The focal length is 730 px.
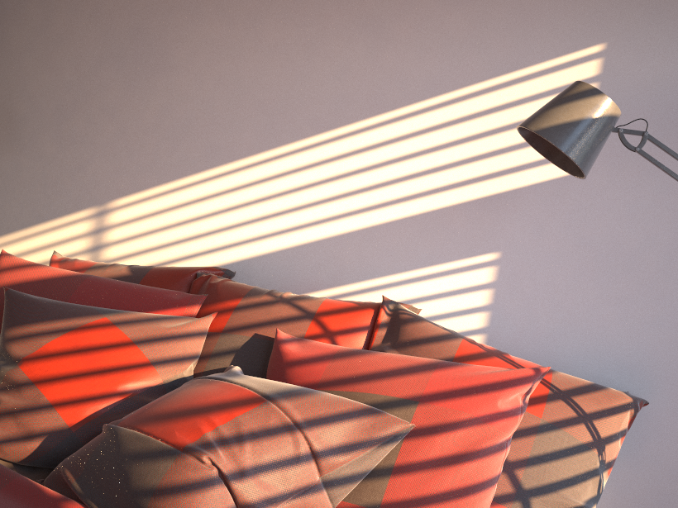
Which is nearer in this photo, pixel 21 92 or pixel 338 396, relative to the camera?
pixel 338 396

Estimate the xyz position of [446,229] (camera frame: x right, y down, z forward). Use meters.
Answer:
(0.34, -0.08, 2.33)

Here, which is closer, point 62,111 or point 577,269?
point 577,269

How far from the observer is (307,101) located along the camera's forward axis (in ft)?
8.39

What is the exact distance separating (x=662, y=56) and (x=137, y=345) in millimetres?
1673

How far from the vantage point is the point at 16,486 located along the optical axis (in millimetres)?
1542

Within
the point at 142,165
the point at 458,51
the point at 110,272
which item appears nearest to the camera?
the point at 458,51

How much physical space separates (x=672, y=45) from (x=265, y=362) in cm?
145

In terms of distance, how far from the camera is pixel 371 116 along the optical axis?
2.46 m

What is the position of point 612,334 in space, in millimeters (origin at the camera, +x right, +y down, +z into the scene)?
(780, 233, 2120)

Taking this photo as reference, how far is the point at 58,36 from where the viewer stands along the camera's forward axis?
9.98ft

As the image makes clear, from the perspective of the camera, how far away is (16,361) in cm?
190

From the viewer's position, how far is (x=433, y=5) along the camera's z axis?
2398 millimetres

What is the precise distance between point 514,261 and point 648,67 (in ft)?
2.16

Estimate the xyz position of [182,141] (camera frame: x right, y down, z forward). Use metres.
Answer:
(-0.59, -0.42, 2.76)

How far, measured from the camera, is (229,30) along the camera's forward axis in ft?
8.87

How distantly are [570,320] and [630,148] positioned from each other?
25.9 inches

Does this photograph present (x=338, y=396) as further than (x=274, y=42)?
No

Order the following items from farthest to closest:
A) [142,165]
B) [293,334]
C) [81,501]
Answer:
[142,165] → [293,334] → [81,501]

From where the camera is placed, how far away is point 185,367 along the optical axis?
6.60 feet

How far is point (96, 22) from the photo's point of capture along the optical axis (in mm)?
2962

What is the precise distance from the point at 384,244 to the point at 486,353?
568 millimetres

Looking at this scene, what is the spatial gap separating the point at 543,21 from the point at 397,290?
0.93 meters
